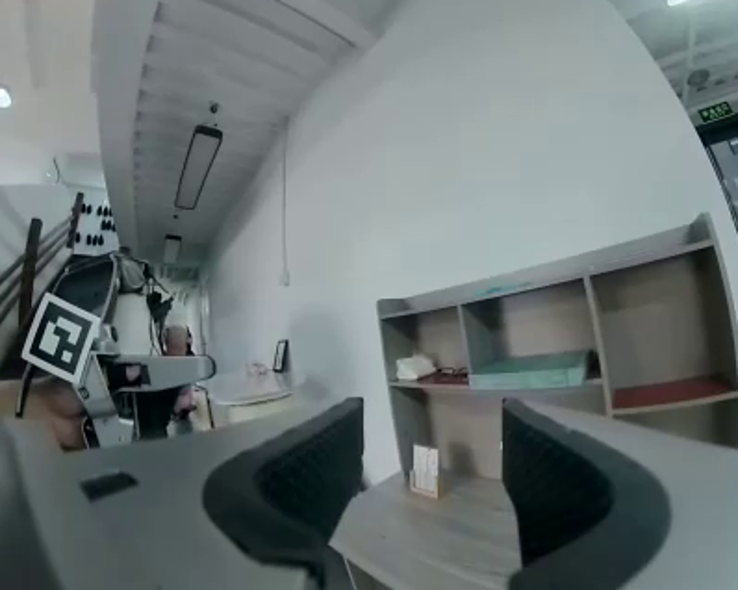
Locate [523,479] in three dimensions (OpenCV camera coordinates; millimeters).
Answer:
(46, 61, 73)

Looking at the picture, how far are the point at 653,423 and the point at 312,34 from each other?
220.9 centimetres

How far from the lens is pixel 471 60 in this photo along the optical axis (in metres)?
0.726

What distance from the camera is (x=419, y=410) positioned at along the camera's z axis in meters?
0.909

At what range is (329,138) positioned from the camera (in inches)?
55.46

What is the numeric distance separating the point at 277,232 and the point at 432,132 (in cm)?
133.5

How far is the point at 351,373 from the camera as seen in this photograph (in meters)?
1.248

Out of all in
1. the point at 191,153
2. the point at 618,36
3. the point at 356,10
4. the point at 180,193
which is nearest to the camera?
the point at 618,36

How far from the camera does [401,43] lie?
3.255 ft

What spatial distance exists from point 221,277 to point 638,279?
11.878 ft

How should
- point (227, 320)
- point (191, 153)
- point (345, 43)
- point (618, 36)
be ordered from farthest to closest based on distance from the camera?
point (227, 320) > point (191, 153) > point (345, 43) > point (618, 36)

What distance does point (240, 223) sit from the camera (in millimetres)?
2670

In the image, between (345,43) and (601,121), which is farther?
(345,43)

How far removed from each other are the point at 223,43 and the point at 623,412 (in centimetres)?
228.5

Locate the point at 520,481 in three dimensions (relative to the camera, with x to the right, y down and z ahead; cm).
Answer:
(4.6, 6.3, 7.5)

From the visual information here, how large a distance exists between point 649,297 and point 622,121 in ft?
1.423

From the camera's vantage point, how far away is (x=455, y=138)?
796 mm

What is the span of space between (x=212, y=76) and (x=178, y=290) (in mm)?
4487

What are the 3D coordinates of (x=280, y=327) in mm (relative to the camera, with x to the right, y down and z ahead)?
(-568, 210, 1825)

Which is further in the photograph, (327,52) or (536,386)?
(327,52)

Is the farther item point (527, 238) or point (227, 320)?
point (227, 320)

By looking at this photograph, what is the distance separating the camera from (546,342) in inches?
23.97

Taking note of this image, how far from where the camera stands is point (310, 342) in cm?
152.3
